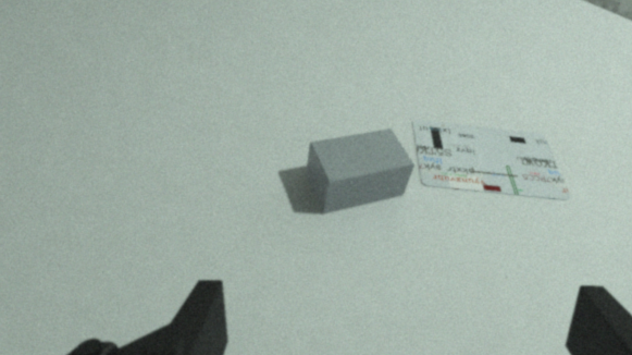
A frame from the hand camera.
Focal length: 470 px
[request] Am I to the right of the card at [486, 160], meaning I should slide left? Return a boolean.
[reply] false
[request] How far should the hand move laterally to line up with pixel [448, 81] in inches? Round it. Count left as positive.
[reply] -2
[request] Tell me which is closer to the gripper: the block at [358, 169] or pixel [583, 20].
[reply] block at [358, 169]
